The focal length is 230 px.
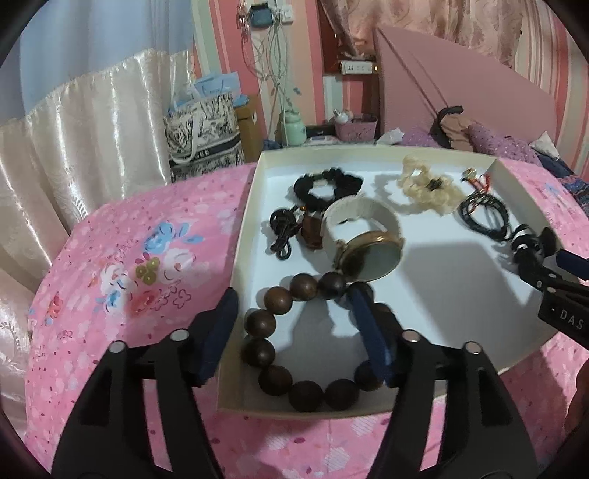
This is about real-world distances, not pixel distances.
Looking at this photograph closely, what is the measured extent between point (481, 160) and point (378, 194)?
0.181 metres

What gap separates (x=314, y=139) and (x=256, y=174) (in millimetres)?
870

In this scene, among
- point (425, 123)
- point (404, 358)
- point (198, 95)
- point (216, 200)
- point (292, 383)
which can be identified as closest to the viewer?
point (404, 358)

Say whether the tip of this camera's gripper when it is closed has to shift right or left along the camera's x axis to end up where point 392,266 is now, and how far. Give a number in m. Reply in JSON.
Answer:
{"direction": "right", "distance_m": 0.069}

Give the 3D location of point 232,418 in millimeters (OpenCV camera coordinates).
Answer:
(-37, 110, 100)

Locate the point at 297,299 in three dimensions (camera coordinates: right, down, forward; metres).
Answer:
(0.003, 0.043, 0.147)

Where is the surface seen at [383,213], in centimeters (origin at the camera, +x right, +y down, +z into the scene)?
(7.4, -1.8, 18.0)

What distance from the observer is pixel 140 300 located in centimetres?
15.3

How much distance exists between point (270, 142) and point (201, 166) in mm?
491

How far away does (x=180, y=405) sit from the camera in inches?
1.71

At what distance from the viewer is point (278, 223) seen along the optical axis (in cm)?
18.0

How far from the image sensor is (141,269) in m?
0.171

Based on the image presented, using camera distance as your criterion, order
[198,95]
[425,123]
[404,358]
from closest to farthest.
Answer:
[404,358]
[198,95]
[425,123]

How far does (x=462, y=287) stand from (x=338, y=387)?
0.126m

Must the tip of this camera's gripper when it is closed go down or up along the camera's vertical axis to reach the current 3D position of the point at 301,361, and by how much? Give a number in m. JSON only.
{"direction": "down", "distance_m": 0.044}

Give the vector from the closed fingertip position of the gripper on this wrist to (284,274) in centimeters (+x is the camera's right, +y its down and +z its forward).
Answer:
(-0.7, -0.5, 4.1)

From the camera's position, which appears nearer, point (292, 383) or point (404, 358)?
point (404, 358)

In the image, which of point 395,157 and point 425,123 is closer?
point 395,157

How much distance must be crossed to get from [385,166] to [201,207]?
0.212 meters

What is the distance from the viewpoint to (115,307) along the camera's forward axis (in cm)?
14.5

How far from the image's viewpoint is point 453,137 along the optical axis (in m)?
0.766

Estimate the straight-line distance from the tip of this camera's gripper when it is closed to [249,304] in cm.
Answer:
4.1

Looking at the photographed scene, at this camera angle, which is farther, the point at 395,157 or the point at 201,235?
the point at 395,157

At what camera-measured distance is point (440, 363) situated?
6.0cm

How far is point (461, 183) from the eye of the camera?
0.741 feet

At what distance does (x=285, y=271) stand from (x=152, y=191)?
243mm

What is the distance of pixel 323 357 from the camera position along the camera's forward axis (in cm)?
12.7
